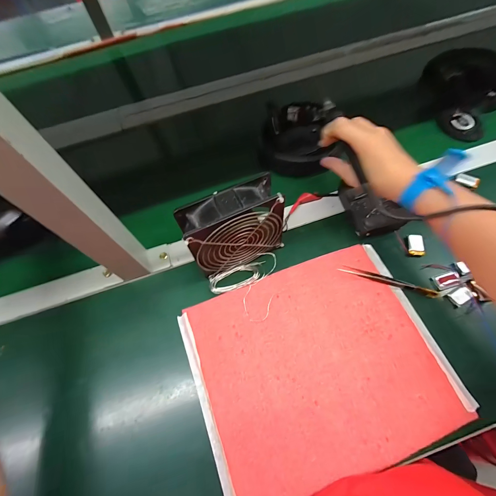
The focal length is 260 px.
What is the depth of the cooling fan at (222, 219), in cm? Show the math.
Edge pixels: (182, 239), (284, 197)
Physical size across the view ≈ 13.8 cm
Size in pixels = √((284 - 182)² + (239 - 197)²) = 110 px
Distance = focal length × physical size / size in pixels = 260 × 13.8 / 110 = 32.6 cm
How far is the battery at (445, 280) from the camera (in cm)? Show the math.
Edge pixels: (432, 284), (459, 275)
Physical size across the view ≈ 3.6 cm
Size in pixels = √((459 - 432)² + (284 - 275)²) = 28 px
Distance = focal length × physical size / size in pixels = 260 × 3.6 / 28 = 33.4 cm
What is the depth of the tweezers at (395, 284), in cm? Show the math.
Edge pixels: (342, 268), (439, 296)
Physical size across the view ≈ 13.0 cm
Size in pixels = √((439 - 342)² + (296 - 268)²) = 101 px
Distance = focal length × physical size / size in pixels = 260 × 13.0 / 101 = 33.5 cm
